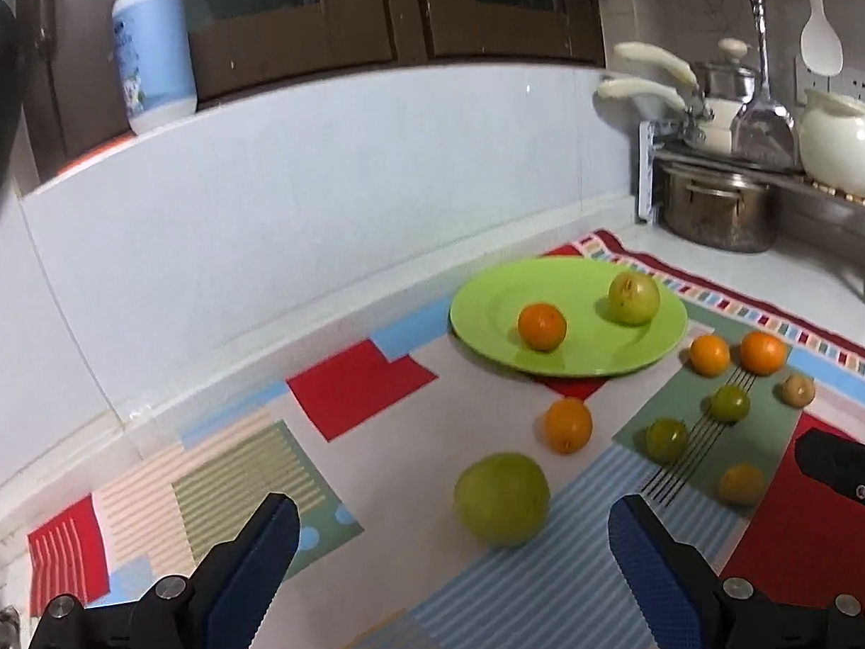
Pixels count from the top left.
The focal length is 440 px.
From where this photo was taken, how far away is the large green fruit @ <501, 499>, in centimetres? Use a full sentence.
In this image, the depth of the large green fruit @ <501, 499> is roughly 20.1 cm.
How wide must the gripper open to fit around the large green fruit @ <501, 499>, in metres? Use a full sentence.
Side to side, the width of the large green fruit @ <501, 499> is about 0.048 m.
